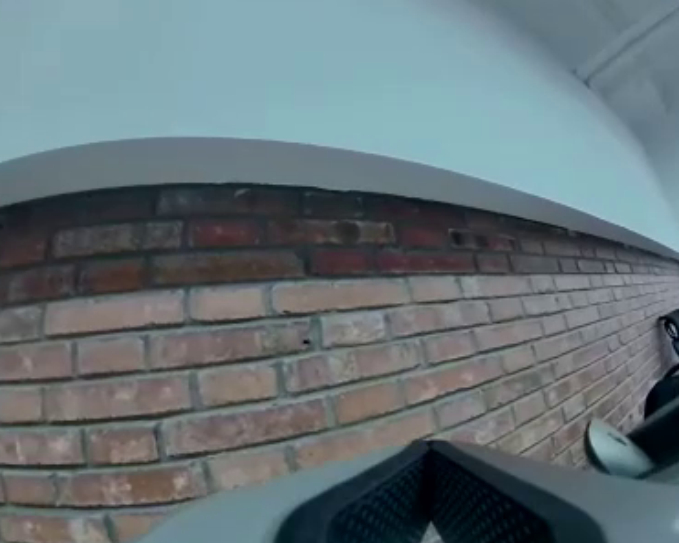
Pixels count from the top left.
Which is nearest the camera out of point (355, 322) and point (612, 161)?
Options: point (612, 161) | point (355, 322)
point (355, 322)
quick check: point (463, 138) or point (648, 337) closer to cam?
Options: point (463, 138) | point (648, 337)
point (463, 138)
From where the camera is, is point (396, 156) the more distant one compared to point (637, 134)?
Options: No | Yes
No
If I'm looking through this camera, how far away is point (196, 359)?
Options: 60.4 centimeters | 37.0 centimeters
37.0 centimeters
